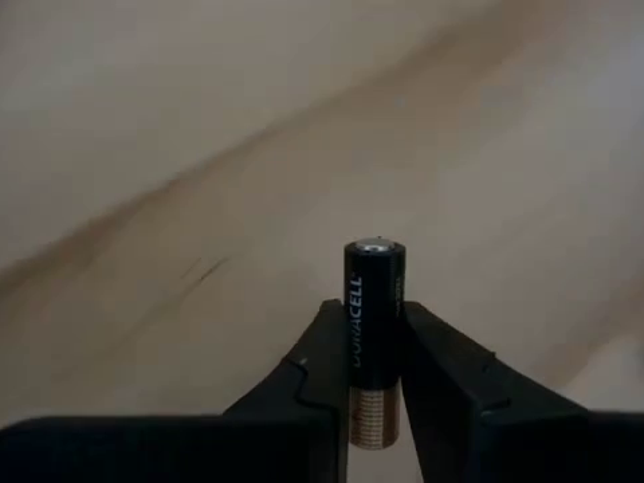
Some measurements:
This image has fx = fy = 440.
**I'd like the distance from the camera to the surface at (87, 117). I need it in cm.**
It's 13.5 centimeters away.

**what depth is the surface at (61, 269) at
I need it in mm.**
Depth: 128 millimeters.

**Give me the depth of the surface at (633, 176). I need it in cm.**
I'd estimate 18.1 centimeters.

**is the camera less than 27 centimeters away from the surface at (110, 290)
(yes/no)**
yes

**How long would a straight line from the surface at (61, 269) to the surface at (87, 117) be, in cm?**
Best guess: 4.7 centimeters.

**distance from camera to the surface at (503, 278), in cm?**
Looks like 16.1 centimeters.

